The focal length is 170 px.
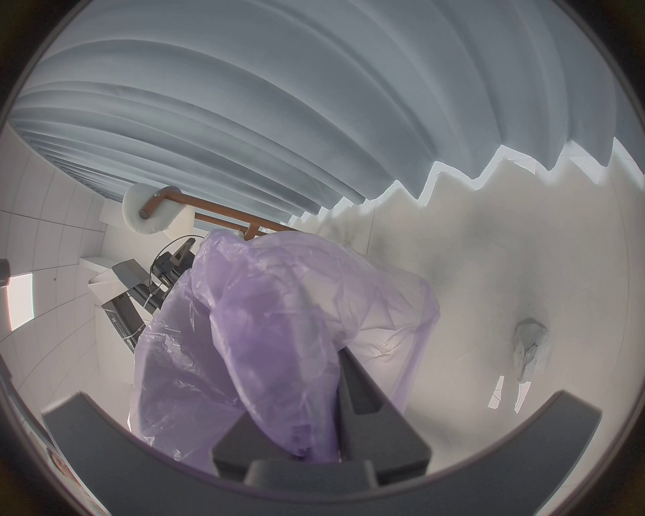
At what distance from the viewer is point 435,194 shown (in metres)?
0.456

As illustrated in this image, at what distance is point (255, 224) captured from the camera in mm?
526

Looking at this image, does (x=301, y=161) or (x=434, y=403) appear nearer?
(x=434, y=403)

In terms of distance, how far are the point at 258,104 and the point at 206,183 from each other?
71.8 cm

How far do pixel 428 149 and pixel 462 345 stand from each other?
0.534 metres

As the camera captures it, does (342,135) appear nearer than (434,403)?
No

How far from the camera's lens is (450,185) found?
1.367ft

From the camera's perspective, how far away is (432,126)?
298 millimetres

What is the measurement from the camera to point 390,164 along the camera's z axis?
0.389 metres

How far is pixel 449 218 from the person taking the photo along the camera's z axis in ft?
1.348

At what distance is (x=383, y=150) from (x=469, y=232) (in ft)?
0.992

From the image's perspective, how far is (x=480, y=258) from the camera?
330mm

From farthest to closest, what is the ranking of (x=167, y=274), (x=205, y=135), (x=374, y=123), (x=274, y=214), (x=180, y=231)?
(x=274, y=214), (x=180, y=231), (x=205, y=135), (x=374, y=123), (x=167, y=274)

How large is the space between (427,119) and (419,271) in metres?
0.391

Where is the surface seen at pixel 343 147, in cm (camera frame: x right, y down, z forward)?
(6.5, -33.1, 45.9)

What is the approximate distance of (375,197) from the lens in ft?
2.069

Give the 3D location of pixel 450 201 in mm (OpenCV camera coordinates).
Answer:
(368, -165, 413)

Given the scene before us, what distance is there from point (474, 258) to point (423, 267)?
14.2cm

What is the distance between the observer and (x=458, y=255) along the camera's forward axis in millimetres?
380

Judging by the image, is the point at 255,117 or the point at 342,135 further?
the point at 342,135

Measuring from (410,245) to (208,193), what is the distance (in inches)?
44.66

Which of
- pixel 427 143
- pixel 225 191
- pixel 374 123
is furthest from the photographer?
pixel 225 191

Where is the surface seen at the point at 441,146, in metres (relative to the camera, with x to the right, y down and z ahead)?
(0.317, -0.297, 0.352)
